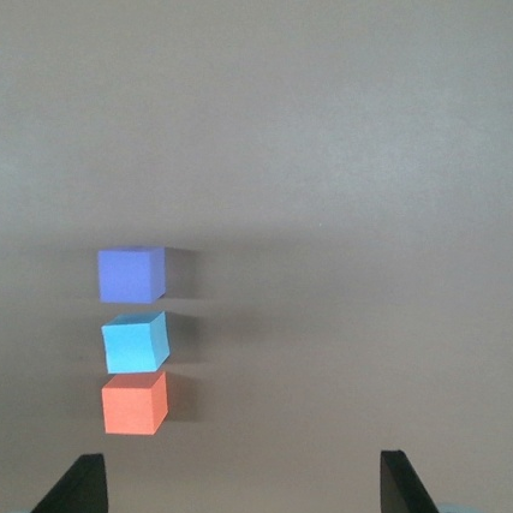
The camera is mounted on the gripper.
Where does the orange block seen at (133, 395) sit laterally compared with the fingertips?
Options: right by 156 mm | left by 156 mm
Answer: left by 156 mm
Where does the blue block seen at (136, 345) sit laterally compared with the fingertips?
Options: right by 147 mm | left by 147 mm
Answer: left by 147 mm
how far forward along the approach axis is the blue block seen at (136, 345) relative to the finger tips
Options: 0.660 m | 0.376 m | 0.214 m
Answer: 0.376 m
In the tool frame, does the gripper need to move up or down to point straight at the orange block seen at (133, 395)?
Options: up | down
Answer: down
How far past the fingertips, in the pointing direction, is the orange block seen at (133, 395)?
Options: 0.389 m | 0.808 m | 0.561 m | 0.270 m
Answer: 0.389 m
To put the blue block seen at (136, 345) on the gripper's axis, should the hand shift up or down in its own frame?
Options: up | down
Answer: down
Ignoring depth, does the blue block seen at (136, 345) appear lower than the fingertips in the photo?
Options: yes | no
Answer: no
